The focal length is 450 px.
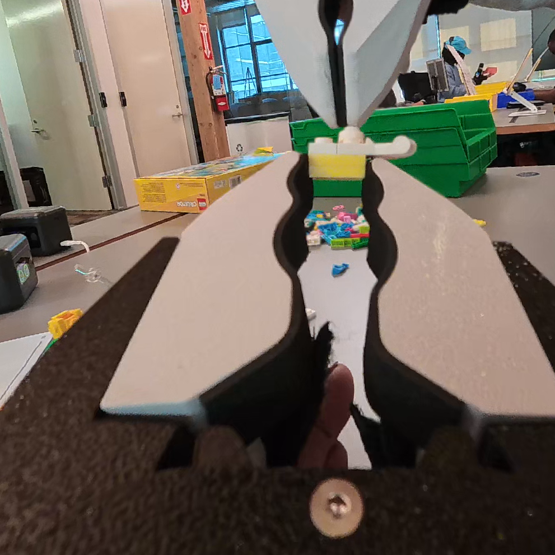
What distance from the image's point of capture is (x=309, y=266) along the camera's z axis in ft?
1.480

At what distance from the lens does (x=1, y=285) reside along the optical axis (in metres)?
0.457

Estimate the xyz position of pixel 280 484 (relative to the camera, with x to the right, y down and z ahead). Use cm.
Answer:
(0.1, 2.3, 5.7)

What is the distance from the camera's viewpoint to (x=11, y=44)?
426.3 cm

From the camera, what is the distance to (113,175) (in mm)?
4788

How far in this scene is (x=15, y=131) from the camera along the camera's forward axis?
4.575 m

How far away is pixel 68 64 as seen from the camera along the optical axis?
4.411 m

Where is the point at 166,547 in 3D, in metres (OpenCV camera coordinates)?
(-0.011, 0.027, 0.054)

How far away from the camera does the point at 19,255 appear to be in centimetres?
48.1

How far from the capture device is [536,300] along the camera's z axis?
0.078 m

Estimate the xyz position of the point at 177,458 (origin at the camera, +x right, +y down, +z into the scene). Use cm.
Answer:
(-1.3, 2.3, 6.9)

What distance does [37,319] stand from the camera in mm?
441
